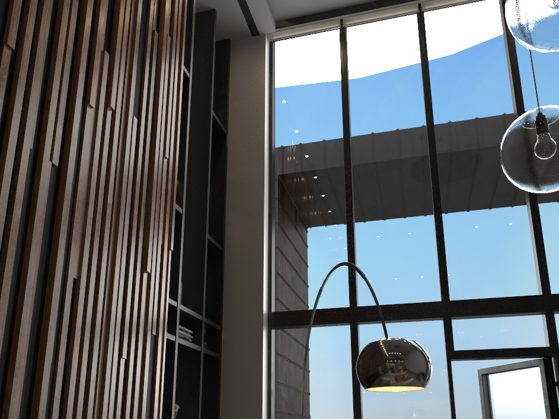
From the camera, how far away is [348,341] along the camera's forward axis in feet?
16.1

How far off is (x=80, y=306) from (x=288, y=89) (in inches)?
167

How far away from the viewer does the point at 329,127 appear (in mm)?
5930

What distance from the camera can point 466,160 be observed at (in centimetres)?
535

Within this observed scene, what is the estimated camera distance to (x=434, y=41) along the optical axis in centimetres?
602

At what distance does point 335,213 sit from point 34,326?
3611mm

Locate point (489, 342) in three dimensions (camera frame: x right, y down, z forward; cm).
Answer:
(190, 119, 456)

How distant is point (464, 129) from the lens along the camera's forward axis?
18.0ft

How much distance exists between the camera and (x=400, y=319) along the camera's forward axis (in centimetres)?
475

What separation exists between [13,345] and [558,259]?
4484mm

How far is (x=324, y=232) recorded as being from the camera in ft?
17.8

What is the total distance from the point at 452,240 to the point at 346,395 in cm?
181

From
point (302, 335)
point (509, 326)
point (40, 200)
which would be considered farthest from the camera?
point (302, 335)

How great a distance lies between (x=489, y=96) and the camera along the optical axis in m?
5.57

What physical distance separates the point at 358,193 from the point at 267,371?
2.07 m

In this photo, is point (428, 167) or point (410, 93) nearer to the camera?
point (428, 167)

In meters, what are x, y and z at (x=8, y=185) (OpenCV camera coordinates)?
(-1.18, -0.10, 2.32)

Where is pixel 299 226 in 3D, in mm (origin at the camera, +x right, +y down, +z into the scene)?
(207, 184, 5536)

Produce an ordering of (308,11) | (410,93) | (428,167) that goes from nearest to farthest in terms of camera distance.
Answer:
(428,167) < (410,93) < (308,11)

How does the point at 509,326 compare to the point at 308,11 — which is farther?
the point at 308,11

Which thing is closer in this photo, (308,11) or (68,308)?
(68,308)

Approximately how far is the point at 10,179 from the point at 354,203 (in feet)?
12.2

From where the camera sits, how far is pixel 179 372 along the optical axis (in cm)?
442
